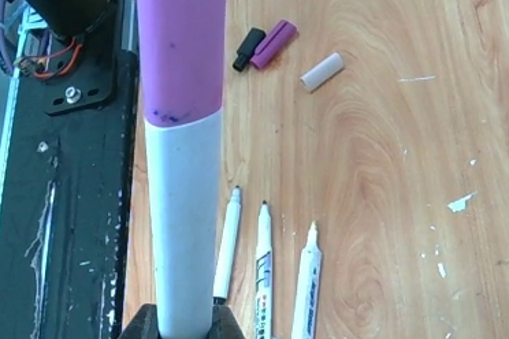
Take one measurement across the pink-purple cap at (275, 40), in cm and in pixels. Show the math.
True span ≈ 4.1 cm
Endpoints: (254, 66), (290, 24)
Apparent span = √((290 - 254)² + (66 - 24)²) = 55 px
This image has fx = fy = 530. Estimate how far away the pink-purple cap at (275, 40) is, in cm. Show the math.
Distance from the camera = focal length × true span / apparent span = 530 × 4.1 / 55 = 39.5 cm
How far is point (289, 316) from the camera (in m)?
0.333
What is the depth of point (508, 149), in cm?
31.5
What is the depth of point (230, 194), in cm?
37.7
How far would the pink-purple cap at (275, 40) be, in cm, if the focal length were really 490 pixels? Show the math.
Distance from the camera = focal length × true span / apparent span = 490 × 4.1 / 55 = 36.5 cm
